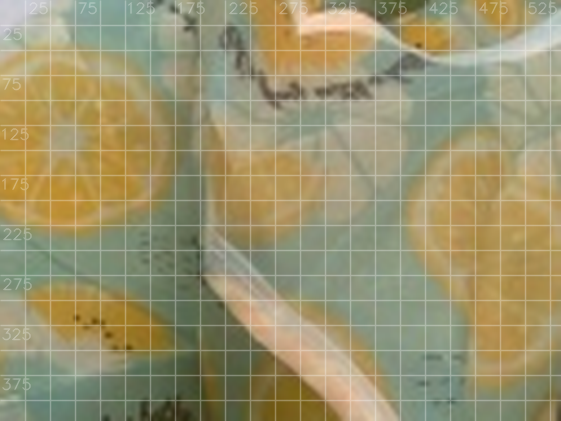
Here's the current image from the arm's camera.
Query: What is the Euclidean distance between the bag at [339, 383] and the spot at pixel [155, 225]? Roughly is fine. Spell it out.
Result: Eight centimetres
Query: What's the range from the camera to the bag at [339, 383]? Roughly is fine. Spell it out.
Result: Fifteen centimetres
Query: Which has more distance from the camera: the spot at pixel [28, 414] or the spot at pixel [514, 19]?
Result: The spot at pixel [514, 19]
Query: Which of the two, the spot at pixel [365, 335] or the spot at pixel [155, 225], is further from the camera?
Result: The spot at pixel [155, 225]
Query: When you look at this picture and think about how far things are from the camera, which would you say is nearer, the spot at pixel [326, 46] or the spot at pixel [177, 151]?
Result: The spot at pixel [326, 46]
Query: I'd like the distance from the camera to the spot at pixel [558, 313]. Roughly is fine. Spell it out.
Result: Eighteen centimetres
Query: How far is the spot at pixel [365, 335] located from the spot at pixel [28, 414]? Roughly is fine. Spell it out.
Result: Six centimetres
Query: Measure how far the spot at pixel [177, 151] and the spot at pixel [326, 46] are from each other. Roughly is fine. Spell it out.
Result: Five centimetres
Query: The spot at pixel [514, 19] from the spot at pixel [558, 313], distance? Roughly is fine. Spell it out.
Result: Seven centimetres
